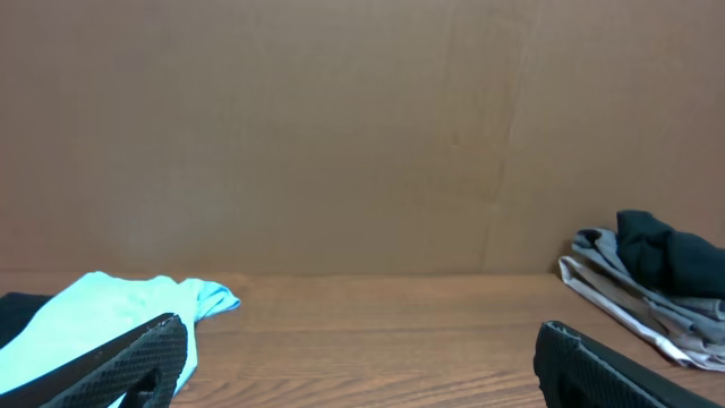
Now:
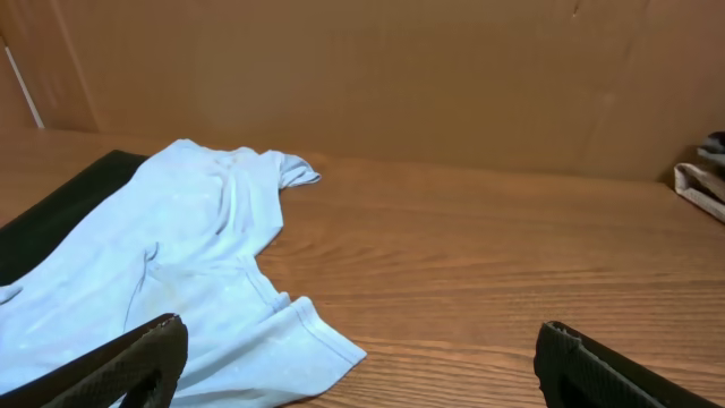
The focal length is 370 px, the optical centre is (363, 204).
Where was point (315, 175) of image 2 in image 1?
[235, 300]
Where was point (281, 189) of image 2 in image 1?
[197, 322]
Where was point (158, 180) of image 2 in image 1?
[58, 326]
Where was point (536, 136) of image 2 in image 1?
[441, 243]
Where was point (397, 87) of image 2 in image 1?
[312, 209]
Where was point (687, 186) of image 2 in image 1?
[570, 276]
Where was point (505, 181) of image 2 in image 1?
[419, 287]
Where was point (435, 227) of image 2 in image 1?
[352, 346]
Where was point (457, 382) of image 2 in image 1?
out of view
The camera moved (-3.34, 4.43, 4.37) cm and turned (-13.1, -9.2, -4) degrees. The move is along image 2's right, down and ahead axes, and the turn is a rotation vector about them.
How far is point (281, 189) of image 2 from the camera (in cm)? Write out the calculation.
Match in image 1: (197, 322)
Lens distortion: small
Corrected for the turn = (197, 322) rotated by (13.1, 9.2, 4) degrees = (265, 221)
Parallax in y = 221 - 189 = 32 px
Pixels from centre = 221 - 204 = 17 px
Depth = (focal length × move down - pixels from centre × move ahead) / parallax = (370 × 4.43 - 17 × 4.37) / 32 = (1639.1 - 74.29) / 32 = 1564.81 / 32 = 48.9 cm
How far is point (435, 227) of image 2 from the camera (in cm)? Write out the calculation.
Match in image 1: (352, 346)
Lens distortion: small
Corrected for the turn = (352, 346) rotated by (13.1, 9.2, 4) degrees = (404, 257)
Parallax in x = 404 - 435 = -31 px
Pixels from centre = 404 - 363 = 41 px
Depth = (focal length × move right - pixels from centre × move ahead) / parallax = (370 × (-3.34) - 41 × 4.37) / (-31) = (-1235.8 - 179.17) / (-31) = -1414.97 / (-31) = 45.6 cm
